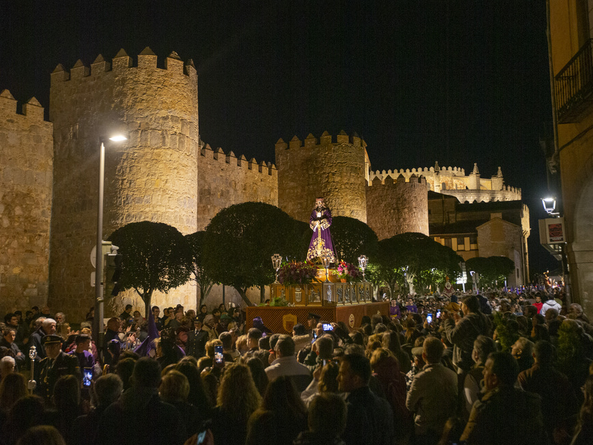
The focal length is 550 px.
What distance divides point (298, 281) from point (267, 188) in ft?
57.2

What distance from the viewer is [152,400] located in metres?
3.40

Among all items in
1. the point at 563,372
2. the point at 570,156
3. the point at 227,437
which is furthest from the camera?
the point at 570,156

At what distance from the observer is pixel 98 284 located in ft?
31.3

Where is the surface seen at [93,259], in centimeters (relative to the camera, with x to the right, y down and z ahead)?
(-382, 70, 1033)

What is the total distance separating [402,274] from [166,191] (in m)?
16.1

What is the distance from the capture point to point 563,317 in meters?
7.95

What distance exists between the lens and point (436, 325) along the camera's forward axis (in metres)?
10.1

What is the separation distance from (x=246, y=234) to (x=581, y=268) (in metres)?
11.7

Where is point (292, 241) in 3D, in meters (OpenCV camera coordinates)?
(-0.16, 0.69, 20.03)

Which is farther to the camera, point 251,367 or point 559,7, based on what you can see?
point 559,7

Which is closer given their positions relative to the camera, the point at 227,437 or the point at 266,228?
the point at 227,437

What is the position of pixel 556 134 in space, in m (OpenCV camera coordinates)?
(5.31, -1.80, 11.37)

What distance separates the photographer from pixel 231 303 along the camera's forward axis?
23658 mm

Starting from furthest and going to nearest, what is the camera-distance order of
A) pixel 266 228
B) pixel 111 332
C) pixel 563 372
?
pixel 266 228 → pixel 111 332 → pixel 563 372

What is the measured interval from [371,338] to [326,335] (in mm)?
1009

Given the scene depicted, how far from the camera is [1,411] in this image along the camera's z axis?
3.72 m

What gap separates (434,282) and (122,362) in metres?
32.7

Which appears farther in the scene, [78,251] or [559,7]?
[78,251]

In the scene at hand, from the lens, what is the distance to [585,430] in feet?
9.96

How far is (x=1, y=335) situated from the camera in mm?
8089

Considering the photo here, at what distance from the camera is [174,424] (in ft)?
11.0

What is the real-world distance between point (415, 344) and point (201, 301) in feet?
49.8
